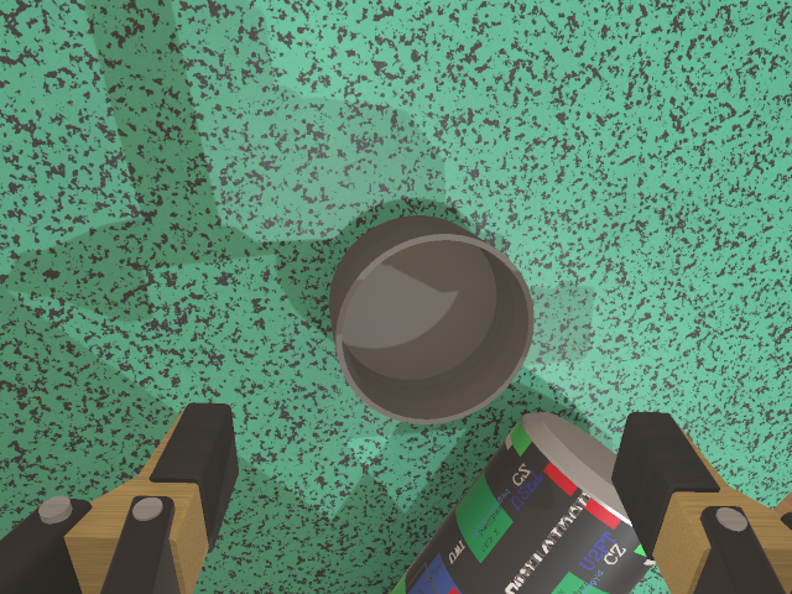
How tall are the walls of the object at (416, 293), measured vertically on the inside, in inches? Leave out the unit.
0.9

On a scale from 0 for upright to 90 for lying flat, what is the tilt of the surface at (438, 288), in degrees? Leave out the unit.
90

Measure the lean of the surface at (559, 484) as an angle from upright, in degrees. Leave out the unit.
36

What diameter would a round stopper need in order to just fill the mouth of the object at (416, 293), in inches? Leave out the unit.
2.0

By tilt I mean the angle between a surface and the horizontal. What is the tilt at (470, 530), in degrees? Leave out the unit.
83

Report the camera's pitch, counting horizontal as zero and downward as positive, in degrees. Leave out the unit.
68

